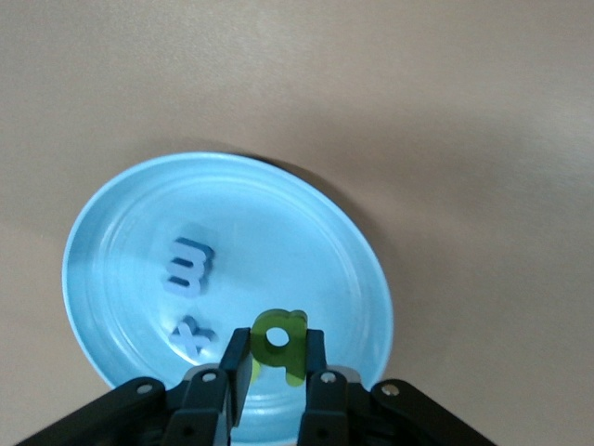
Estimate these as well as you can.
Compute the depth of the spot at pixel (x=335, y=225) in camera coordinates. The range from the camera to the spot at pixel (x=335, y=225) is 196 mm.
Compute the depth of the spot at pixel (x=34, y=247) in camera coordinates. The range from the camera to the spot at pixel (x=34, y=247) is 243 mm.
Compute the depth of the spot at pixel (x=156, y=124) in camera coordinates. The range from the camera to the spot at pixel (x=156, y=124) is 205 mm.
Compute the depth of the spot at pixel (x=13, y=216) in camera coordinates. The range from the camera to the spot at pixel (x=13, y=216) is 237 mm.
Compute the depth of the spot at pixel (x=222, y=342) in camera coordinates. The range from the camera to the spot at pixel (x=222, y=342) is 245 mm.
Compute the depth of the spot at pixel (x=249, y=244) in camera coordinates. The range from the camera to the spot at pixel (x=249, y=244) is 218 mm.
